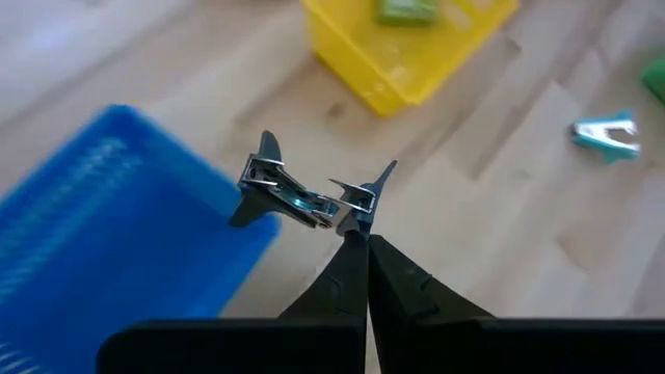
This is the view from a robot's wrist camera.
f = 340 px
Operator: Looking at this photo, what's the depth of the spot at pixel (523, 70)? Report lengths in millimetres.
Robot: 345 millimetres
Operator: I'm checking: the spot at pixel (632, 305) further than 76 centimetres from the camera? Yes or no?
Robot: No
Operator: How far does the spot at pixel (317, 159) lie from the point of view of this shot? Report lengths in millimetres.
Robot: 270 millimetres
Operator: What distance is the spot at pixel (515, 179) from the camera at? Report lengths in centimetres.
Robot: 31.1 centimetres
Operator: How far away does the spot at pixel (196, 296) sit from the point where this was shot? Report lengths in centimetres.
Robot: 22.4 centimetres
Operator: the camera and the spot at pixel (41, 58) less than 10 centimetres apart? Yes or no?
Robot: No
